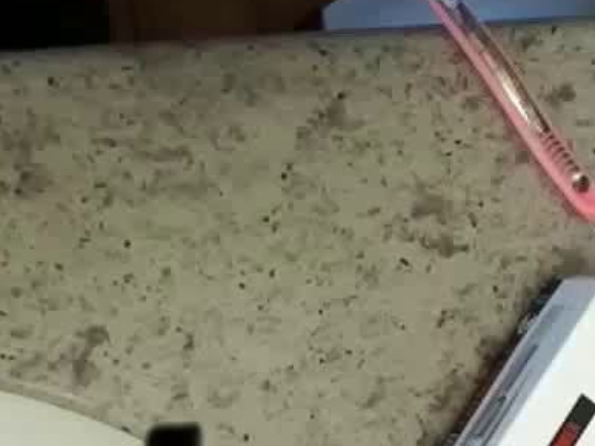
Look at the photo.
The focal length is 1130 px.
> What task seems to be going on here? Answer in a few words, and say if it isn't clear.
Not clear from this view
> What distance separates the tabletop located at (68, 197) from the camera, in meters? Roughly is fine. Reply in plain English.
The camera sees the tabletop located at (68, 197) at a depth of 0.40 m.
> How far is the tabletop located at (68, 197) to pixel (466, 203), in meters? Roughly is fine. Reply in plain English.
A string stretched from the tabletop located at (68, 197) to pixel (466, 203) would measure 0.15 m.
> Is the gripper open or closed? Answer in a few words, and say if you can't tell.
Can't tell from this view
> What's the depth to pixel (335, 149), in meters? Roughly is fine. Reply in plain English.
The image puts pixel (335, 149) at a depth of 0.43 m.
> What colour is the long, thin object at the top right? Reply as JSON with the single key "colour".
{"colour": "pink"}
